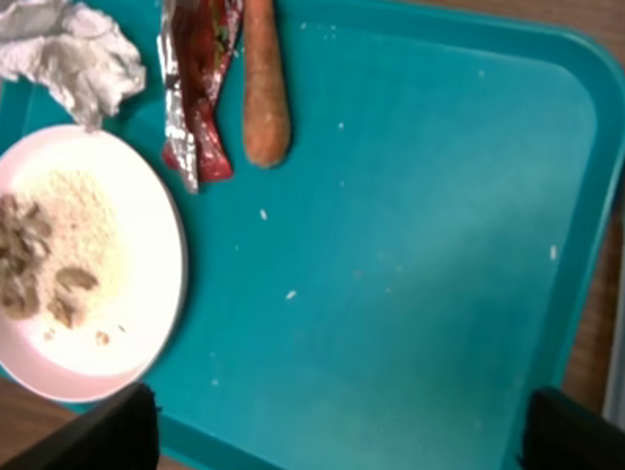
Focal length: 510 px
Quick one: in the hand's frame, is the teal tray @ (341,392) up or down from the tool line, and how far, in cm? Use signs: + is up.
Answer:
-14.7
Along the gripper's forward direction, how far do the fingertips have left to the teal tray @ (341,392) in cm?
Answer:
16.5
